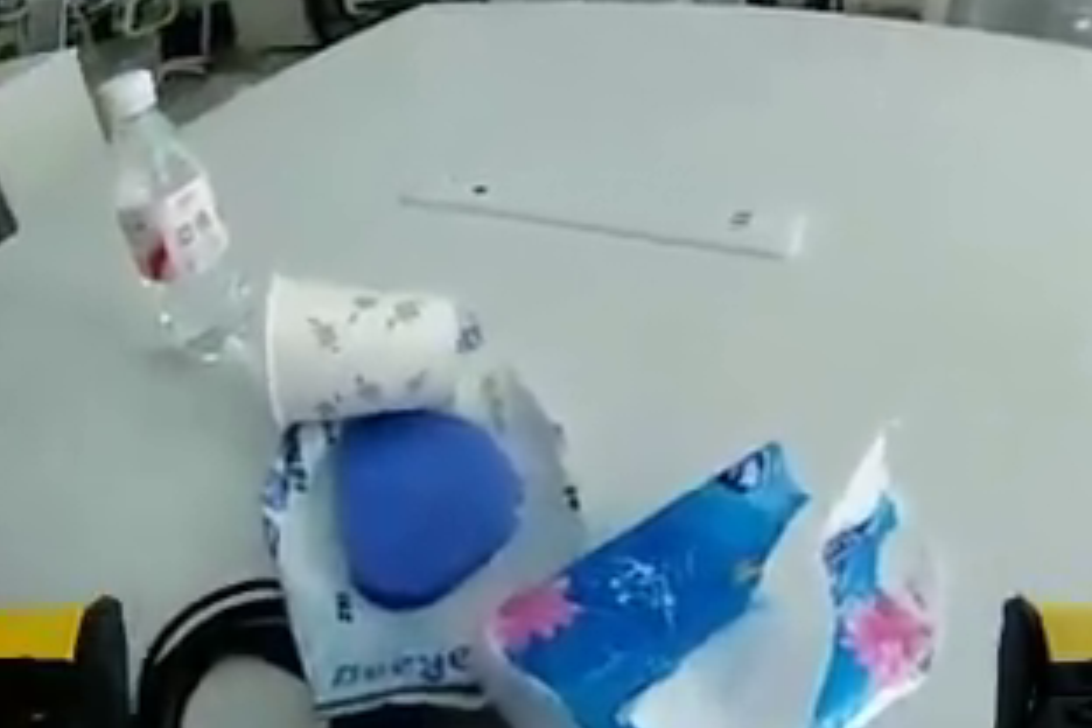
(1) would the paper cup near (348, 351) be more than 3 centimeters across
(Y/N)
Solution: Y
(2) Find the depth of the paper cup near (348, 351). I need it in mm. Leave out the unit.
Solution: 314
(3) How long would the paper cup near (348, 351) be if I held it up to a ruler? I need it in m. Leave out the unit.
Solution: 0.087
